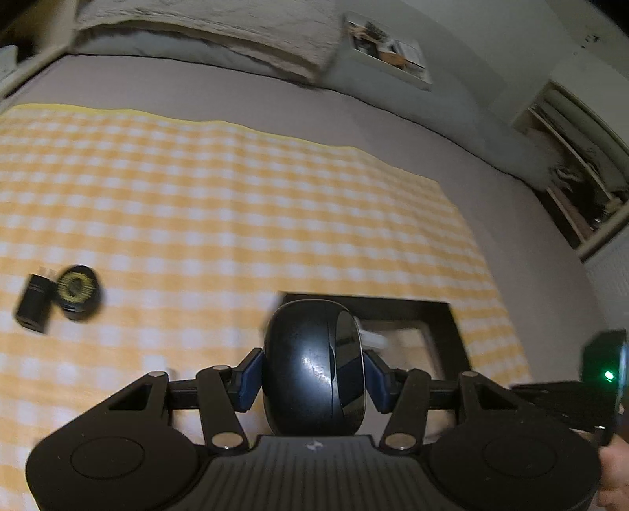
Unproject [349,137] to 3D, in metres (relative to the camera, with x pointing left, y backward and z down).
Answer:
(-0.077, -0.580, -0.326)

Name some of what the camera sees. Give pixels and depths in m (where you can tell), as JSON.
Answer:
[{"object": "glossy black computer mouse", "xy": [312, 365], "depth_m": 0.122}, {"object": "black charger plug", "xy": [34, 301]}, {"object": "black box", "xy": [451, 326], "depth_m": 0.295}]

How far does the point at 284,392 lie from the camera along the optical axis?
12.1 centimetres

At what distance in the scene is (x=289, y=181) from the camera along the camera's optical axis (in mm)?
415

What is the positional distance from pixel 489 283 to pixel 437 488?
0.561 metres

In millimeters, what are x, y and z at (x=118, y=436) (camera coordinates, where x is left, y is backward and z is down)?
(48, -54, 37)

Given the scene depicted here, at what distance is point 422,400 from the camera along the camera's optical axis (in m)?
0.079

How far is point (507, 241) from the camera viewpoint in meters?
0.656

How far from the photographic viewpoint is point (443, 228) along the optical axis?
0.530 metres

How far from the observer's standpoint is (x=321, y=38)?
542 millimetres

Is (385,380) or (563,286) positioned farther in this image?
(563,286)

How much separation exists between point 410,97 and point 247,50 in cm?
54.0

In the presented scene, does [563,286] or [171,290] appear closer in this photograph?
[171,290]

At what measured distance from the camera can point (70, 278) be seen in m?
0.194

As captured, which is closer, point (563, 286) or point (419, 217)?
point (419, 217)

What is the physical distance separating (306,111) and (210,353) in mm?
571

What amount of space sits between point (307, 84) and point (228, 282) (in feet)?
2.273

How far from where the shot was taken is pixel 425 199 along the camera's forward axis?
0.562m
